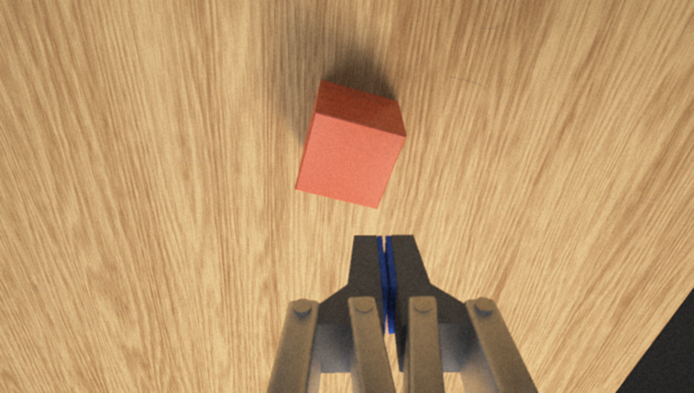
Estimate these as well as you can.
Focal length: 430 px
From the camera, how far is point [18, 219]?
1) 249 millimetres
2) 66 millimetres
3) 103 millimetres
4) 160 millimetres
1
From the camera, how far is the block at [350, 145]?
1) 364 millimetres
2) 178 millimetres
2
From the camera, how far is point [654, 2]?
1) 183 millimetres
2) 105 millimetres
1
From the camera, how far is point [618, 89]?
1) 1421 millimetres
2) 204 millimetres
3) 389 millimetres
4) 744 millimetres
2
From the camera, how far is point [156, 282]?
1) 277 millimetres
2) 549 millimetres
3) 140 millimetres
4) 71 millimetres
1
From the camera, how far is point [574, 233]?
1) 402 millimetres
2) 641 millimetres
3) 252 millimetres
3
